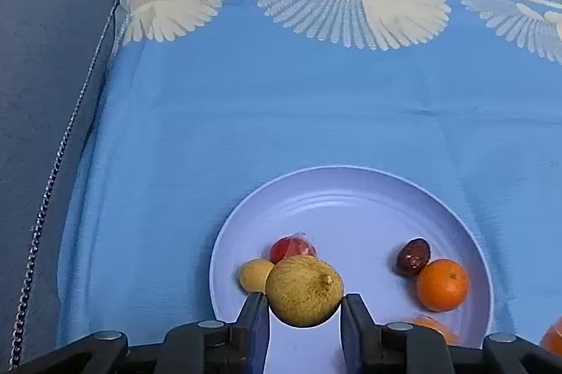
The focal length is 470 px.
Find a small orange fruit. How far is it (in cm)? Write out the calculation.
Location: (442, 282)
Edges: (442, 258), (442, 311)
Size in the image = 311 − 258 = 53 px
Actual size ≈ 3.8 cm
Depth = focal length × actual size / size in the image = 470 × 3.8 / 53 = 33.7 cm
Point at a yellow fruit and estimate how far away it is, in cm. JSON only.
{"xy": [305, 288], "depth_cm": 14.5}
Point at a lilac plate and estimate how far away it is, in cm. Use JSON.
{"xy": [358, 214], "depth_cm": 37.1}
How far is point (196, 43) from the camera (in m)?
0.513
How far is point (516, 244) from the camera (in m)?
0.374
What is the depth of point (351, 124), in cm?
45.3
